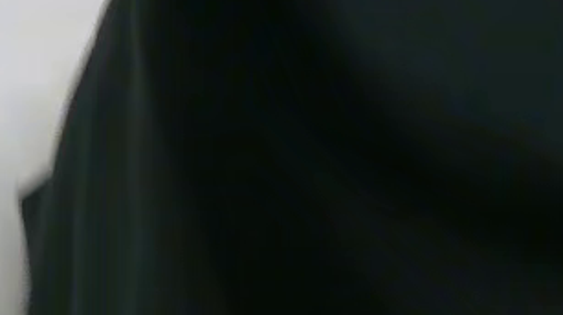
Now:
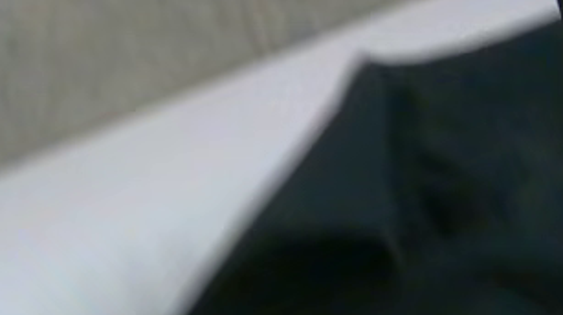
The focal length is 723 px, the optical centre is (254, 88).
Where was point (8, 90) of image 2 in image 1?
out of view
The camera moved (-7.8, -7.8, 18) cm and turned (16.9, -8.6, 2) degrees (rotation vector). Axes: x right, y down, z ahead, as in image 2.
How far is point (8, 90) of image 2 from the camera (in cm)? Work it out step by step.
Same point in image 1: out of view, so can't triangulate
Depth ≈ 60.4 cm
